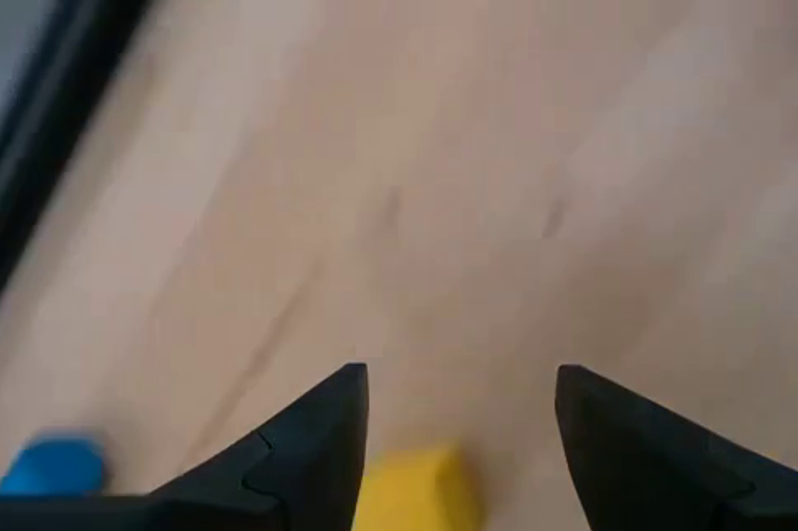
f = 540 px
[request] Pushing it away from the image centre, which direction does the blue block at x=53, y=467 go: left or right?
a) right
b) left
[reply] b) left
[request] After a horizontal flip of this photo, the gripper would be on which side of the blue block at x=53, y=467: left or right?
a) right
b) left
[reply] b) left
